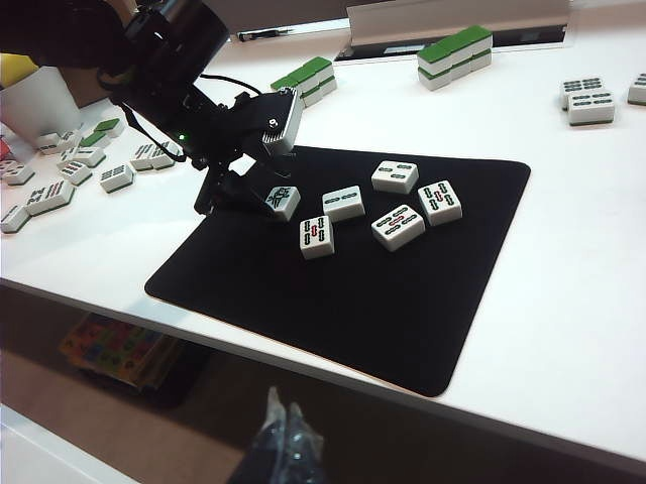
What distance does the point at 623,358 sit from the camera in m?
0.33

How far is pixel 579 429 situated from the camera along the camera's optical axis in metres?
0.31

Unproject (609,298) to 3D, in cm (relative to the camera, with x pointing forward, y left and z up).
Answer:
(36.5, -22.2, -4.6)

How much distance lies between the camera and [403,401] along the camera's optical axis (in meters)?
0.37

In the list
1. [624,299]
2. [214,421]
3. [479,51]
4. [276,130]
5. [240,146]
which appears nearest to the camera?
[624,299]

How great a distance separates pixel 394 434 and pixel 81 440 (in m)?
0.87

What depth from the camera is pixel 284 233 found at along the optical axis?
1.743 ft

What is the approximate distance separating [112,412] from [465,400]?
1.26m

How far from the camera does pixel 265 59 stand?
93.0cm

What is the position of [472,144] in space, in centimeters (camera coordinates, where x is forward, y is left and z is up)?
(55.1, -17.2, 11.5)

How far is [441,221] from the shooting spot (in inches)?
18.24

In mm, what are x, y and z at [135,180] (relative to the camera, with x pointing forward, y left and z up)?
(726, 304, 94)

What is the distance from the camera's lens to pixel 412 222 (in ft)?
1.49

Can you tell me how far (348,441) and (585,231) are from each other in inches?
34.55

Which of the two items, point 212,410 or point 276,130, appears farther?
point 212,410

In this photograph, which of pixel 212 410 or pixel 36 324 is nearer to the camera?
pixel 212 410

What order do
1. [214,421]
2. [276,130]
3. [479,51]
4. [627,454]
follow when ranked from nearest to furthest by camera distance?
[627,454], [276,130], [479,51], [214,421]

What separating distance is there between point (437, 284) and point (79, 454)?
35.8 centimetres

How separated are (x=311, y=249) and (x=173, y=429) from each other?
979mm

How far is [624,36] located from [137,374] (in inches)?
45.64

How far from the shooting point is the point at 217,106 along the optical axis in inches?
18.86

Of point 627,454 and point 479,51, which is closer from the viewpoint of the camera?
point 627,454

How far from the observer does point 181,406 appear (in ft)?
4.16
